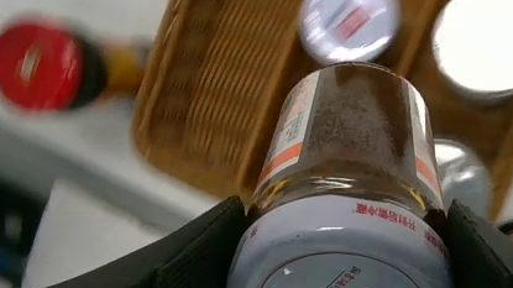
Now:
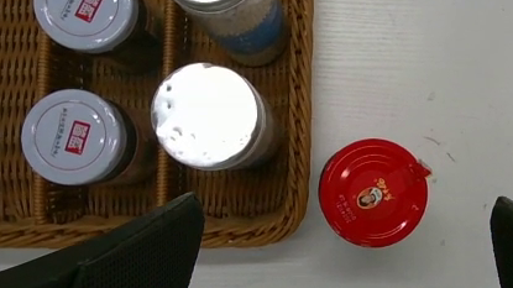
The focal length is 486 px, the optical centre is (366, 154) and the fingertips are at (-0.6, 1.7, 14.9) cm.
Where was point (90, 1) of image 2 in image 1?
[356, 17]
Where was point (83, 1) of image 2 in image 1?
[349, 17]
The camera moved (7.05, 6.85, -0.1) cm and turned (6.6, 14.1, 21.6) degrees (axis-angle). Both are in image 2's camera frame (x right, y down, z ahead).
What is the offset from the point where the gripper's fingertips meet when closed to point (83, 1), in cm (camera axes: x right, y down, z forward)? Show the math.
In image 1: (349, 17)
Lens distortion: small
Without the rotation = (349, 17) rotated by (-6.6, -14.1, -21.6) degrees = (189, 108)
Shift in y = 108 − 1 = 107 px
Pixels from centre = 108 − 154 = -46 px
Depth = (focal length × move down − pixels from centre × move ahead) ÷ shift = (486 × 6.85 − (-46) × (-0.1)) ÷ 107 = (3329.1 − 4.6) ÷ 107 = 3324.5 ÷ 107 = 31.1 cm
Right of the camera ≈ -18.4 cm
Down from the camera ≈ -9.9 cm
From the fingertips = (right, down, depth) − fingertips = (-18.4, -9.9, 31.1) − (-0.6, 1.7, 14.9) = (-17.8, -11.6, 16.2) cm
Between the fingers? no
